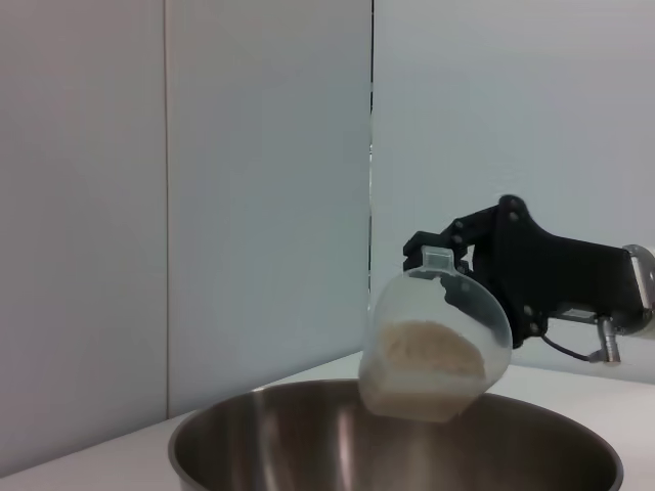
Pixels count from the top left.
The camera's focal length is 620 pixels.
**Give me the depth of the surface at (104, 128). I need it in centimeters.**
54.8 cm

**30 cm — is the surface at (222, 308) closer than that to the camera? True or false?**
False

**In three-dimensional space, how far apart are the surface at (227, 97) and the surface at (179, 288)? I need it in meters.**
0.211 m

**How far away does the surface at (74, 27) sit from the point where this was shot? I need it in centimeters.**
51.9 cm

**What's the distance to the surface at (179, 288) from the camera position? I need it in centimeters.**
62.8 cm

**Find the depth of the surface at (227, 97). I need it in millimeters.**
669 mm

